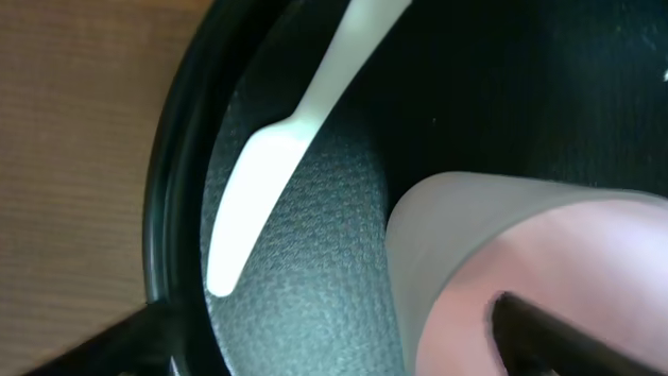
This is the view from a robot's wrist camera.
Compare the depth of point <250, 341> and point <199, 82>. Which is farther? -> point <250, 341>
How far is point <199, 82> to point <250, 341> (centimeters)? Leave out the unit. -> 12.0
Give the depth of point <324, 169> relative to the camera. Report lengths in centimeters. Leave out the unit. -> 14.9
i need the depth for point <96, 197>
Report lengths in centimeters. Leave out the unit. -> 15.1
